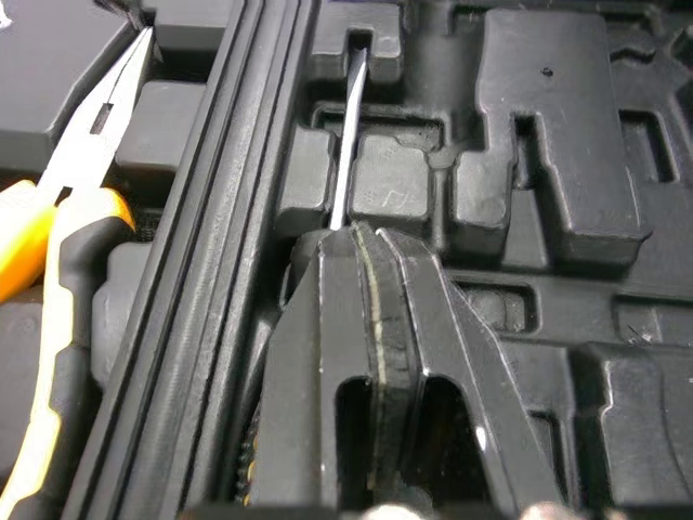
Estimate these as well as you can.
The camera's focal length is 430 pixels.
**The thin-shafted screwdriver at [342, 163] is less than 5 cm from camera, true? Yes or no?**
No

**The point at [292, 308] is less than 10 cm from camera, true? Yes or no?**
Yes

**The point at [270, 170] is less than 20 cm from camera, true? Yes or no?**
Yes

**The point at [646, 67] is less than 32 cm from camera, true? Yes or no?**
Yes

